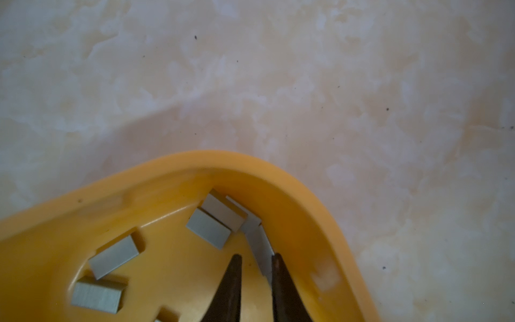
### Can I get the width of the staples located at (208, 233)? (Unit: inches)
Approx. 0.5 in

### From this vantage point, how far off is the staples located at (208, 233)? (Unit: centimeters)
Approx. 11.0 cm

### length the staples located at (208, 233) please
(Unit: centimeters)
Approx. 2.5 cm

